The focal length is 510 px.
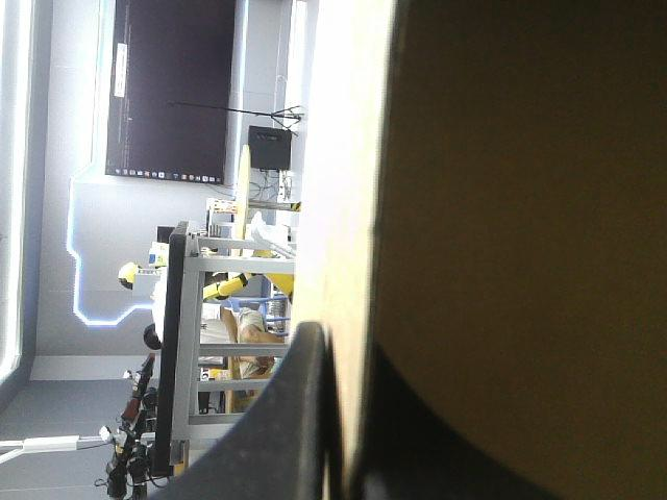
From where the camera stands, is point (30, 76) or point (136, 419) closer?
point (136, 419)

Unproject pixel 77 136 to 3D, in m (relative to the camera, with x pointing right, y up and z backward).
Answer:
(-2.320, 0.808, -4.793)

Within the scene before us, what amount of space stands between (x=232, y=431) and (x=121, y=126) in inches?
206.28

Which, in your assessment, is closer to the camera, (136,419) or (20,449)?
(136,419)

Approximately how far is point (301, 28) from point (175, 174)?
196.2 cm

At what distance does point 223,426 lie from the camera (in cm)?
176.3

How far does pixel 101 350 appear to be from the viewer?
16.543 ft

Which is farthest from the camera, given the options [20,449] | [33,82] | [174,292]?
[33,82]

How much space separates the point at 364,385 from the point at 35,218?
5355 millimetres

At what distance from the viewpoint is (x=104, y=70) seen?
478.9 cm

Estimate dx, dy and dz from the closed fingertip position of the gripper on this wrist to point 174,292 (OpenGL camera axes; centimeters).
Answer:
(-54.9, -20.9, -170.6)

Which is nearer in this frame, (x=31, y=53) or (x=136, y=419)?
(x=136, y=419)

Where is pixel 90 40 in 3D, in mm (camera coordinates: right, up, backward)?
(-2175, 1679, -4734)

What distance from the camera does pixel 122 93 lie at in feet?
15.838

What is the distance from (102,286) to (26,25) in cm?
235.9

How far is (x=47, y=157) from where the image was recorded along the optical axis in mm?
4744

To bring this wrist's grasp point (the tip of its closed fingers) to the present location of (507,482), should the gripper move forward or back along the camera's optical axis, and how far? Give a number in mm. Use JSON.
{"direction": "back", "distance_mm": 61}

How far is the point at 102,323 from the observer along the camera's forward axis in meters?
5.008

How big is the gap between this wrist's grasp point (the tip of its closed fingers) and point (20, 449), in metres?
3.910

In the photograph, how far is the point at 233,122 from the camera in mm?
5072

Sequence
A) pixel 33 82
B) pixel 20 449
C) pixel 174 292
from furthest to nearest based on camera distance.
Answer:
1. pixel 33 82
2. pixel 20 449
3. pixel 174 292

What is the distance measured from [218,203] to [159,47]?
156.2cm

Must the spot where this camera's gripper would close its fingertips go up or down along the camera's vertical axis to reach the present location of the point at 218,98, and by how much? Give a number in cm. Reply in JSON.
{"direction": "up", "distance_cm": 126.0}

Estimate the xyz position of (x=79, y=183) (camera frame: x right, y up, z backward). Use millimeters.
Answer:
(-2318, 377, -4824)

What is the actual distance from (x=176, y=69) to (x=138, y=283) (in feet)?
8.489

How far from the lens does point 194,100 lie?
197.03 inches

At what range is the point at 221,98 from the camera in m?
5.036
